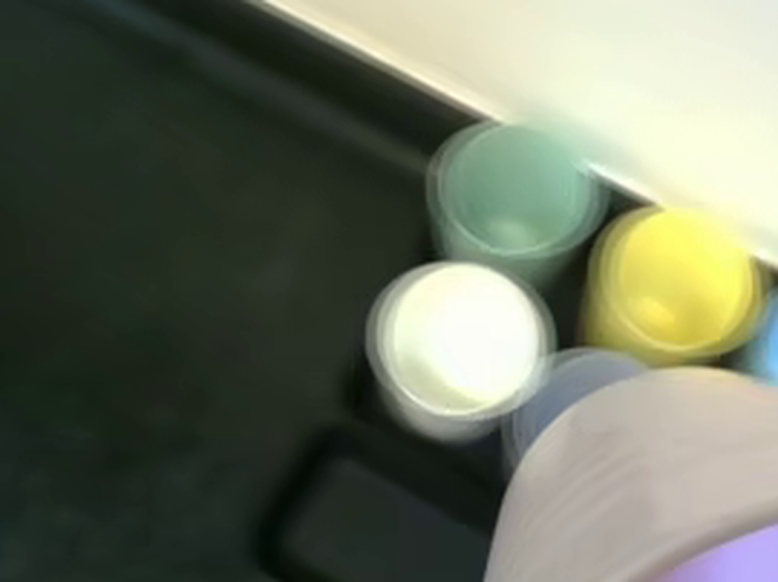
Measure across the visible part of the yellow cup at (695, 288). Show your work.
Actual size ≈ 8.5 cm
Endpoints: (589, 288), (759, 288)
Apparent size = 759 − 589 = 170 px
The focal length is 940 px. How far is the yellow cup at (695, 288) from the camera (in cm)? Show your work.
Distance = focal length × actual size / apparent size = 940 × 8.5 / 170 = 47.0 cm
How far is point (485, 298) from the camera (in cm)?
43.9
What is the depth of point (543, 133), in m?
0.462
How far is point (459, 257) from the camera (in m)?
0.459
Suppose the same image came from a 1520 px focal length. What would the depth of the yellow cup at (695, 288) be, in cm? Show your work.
Distance = focal length × actual size / apparent size = 1520 × 8.5 / 170 = 76.0 cm
